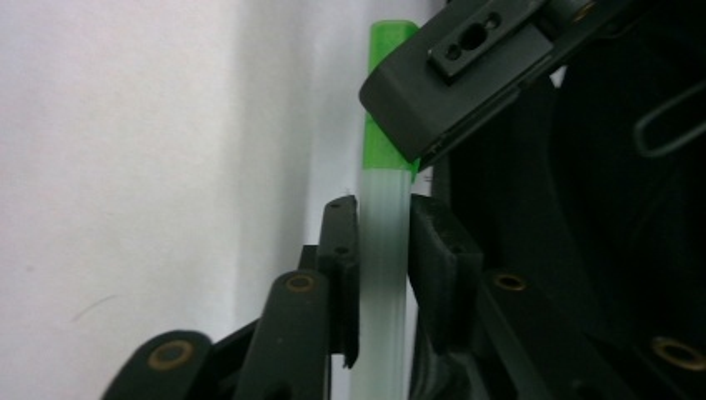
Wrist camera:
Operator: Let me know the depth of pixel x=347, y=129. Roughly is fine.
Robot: The distance between the lens and pixel x=347, y=129 is 15 centimeters.
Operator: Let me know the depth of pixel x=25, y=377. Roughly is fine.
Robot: The distance between the lens and pixel x=25, y=377 is 11 centimeters.
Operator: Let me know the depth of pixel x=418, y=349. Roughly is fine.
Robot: The distance between the lens and pixel x=418, y=349 is 16 centimeters.
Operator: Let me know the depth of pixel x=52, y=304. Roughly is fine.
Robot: The distance between the lens and pixel x=52, y=304 is 12 centimeters.
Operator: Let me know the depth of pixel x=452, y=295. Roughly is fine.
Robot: The distance between the lens and pixel x=452, y=295 is 8 centimeters.
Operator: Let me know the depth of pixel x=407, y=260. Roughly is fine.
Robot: The distance between the lens and pixel x=407, y=260 is 10 centimeters.
